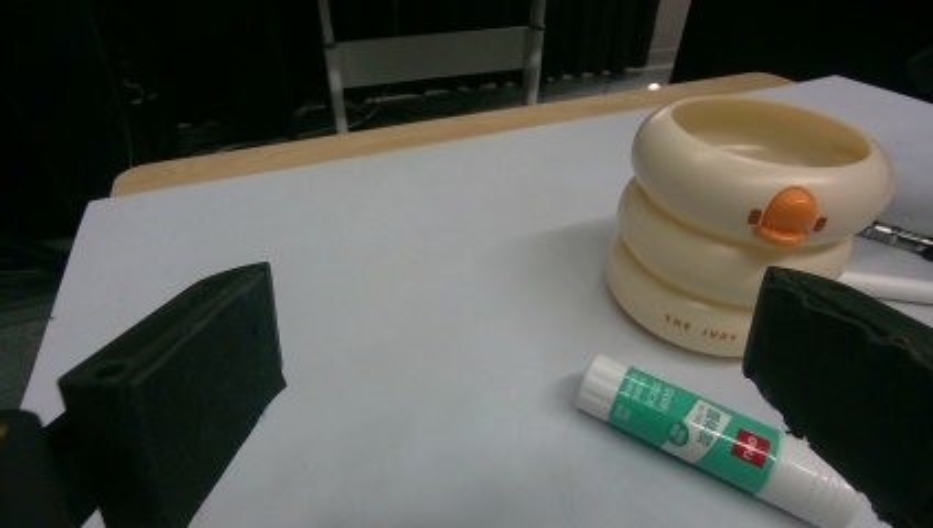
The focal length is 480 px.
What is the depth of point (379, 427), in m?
0.200
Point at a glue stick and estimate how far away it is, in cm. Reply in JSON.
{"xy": [716, 434], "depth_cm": 17.4}
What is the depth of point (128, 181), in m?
0.400
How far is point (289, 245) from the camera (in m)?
0.299
